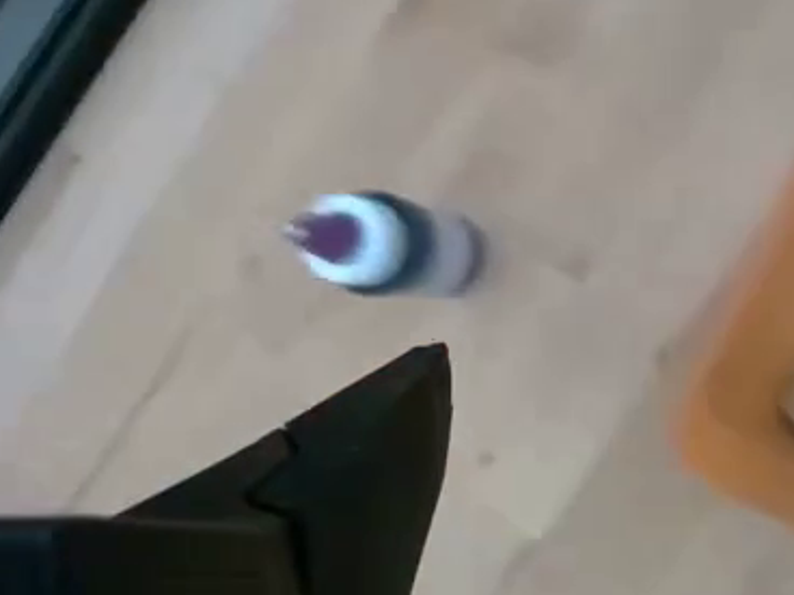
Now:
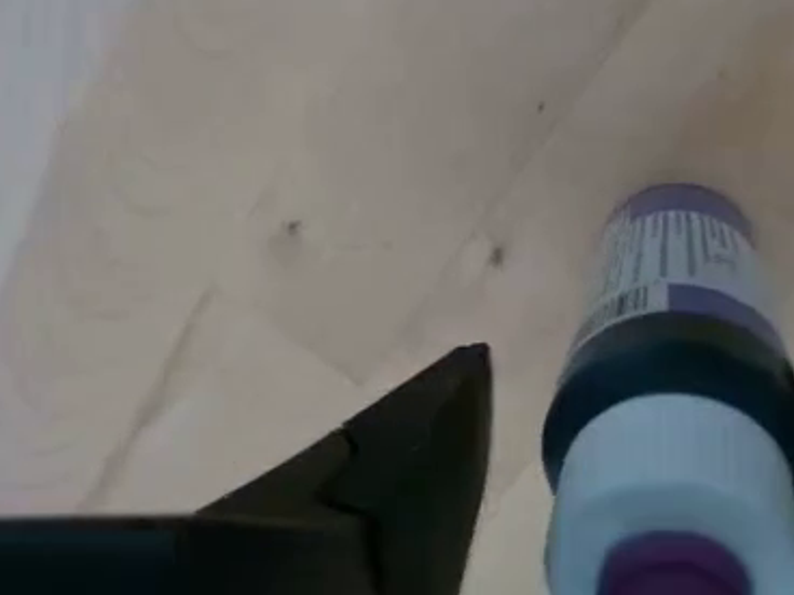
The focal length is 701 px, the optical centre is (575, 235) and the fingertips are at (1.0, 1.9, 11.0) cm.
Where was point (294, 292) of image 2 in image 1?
[248, 300]
